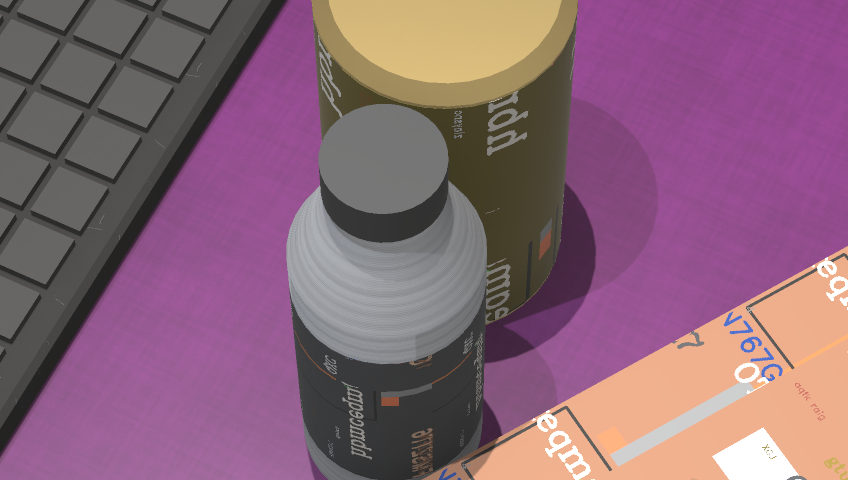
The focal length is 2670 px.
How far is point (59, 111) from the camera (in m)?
0.77
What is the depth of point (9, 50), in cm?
77.6
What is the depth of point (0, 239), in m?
0.74
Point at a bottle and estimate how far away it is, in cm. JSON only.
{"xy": [388, 302], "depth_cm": 63.3}
